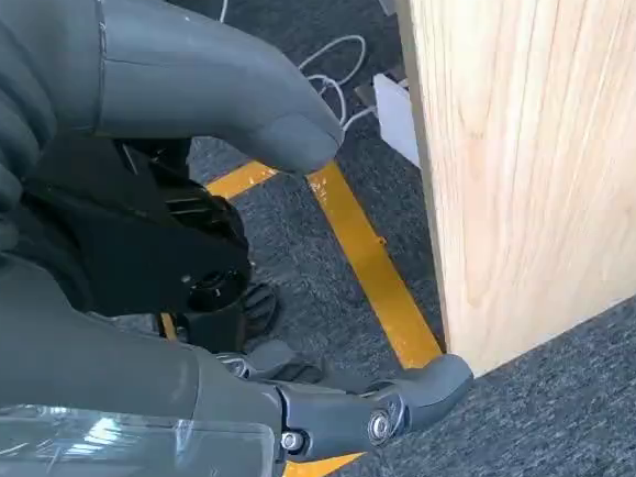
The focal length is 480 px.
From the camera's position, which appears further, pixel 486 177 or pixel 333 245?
pixel 333 245

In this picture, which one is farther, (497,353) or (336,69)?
(336,69)

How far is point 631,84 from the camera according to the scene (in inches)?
10.58

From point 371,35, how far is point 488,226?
0.88m

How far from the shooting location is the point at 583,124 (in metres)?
0.28

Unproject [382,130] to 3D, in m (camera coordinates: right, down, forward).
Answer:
(0.125, -0.207, 0.909)

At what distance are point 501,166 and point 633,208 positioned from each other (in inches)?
8.31

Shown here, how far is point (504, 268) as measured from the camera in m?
0.40

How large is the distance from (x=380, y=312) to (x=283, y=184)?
0.33m

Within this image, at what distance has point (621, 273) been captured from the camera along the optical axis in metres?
0.54

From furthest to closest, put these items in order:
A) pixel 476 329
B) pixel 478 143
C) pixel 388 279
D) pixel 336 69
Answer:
pixel 336 69
pixel 388 279
pixel 476 329
pixel 478 143

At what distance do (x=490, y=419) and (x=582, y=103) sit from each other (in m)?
0.48

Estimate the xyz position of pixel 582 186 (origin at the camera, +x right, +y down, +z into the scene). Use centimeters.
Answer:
(19.6, -3.9, 34.0)

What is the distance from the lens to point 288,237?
0.85m

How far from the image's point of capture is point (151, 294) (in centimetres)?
33.3

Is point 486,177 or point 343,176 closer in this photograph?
point 486,177

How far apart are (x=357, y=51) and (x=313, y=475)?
0.86m

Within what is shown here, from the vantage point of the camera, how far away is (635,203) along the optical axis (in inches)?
15.91

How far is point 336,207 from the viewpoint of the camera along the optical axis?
865 mm

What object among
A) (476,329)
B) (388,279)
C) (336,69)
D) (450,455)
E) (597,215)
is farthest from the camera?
(336,69)

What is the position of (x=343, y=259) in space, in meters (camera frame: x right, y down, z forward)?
(0.044, 0.037, 0.805)

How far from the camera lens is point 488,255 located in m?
0.37

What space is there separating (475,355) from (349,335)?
221 millimetres
